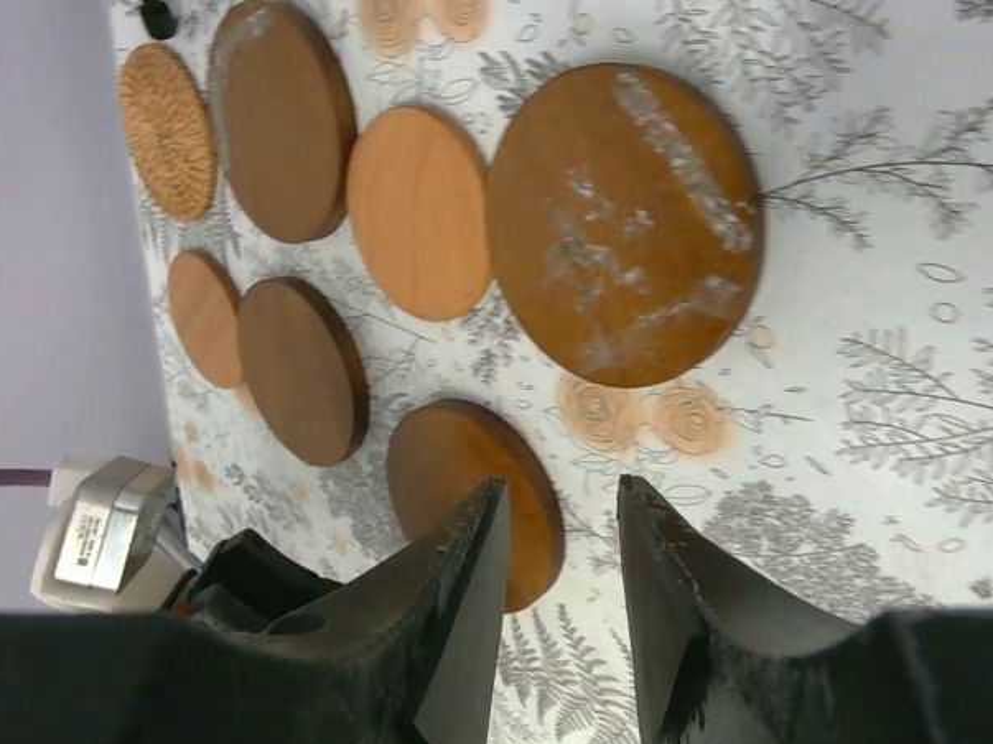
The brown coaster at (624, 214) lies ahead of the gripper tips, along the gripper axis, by 4.6 in.
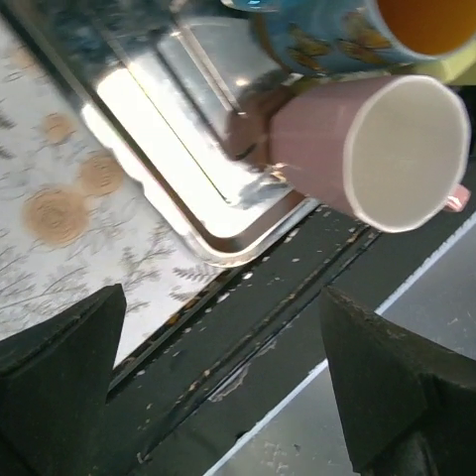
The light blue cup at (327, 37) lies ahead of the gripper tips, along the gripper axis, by 6.1 in.
